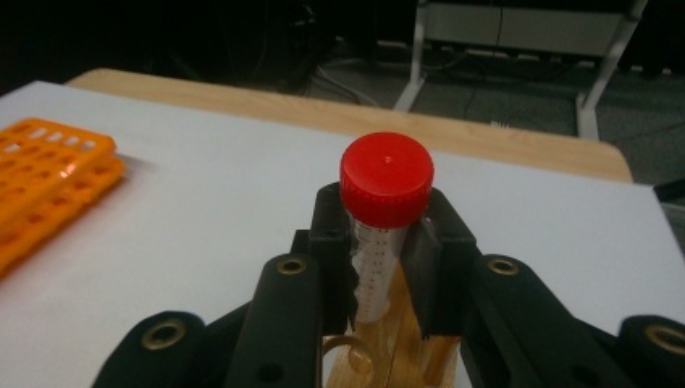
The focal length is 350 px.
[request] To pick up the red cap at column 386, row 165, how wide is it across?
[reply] about 20 mm
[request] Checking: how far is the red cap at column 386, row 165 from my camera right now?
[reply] about 77 mm
